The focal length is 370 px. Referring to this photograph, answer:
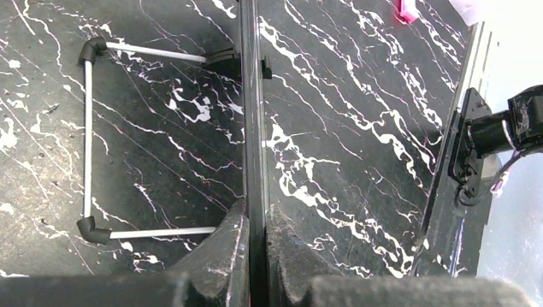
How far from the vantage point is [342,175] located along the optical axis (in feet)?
1.380

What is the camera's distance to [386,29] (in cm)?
54.7

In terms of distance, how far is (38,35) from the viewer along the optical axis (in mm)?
272

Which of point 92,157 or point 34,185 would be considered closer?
point 34,185

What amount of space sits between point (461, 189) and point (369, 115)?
0.205 meters

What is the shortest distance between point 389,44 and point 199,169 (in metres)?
0.364

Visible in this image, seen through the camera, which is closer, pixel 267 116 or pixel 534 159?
pixel 267 116

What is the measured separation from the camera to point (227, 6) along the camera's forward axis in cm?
38.5

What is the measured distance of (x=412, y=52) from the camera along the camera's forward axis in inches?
22.64

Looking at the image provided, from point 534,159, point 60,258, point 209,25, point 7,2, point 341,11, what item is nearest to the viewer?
point 60,258

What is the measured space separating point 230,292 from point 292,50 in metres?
0.384

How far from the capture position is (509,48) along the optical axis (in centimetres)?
76.4

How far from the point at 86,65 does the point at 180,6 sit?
0.111 meters

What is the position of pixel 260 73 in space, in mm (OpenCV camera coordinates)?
(-4, -28, 132)

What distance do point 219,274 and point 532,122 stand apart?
571 millimetres

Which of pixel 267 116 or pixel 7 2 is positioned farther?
pixel 267 116

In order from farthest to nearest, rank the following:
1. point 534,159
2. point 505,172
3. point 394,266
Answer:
point 534,159 → point 505,172 → point 394,266

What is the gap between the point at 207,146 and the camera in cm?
33.1

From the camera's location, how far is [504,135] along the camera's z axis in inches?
21.81

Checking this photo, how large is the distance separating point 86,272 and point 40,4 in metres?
0.204

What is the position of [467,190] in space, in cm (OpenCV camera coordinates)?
(29.6, 5.6, 56.0)

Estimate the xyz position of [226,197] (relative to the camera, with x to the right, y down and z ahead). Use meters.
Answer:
(-0.041, 0.040, 0.330)

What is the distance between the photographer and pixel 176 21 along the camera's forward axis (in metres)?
0.345
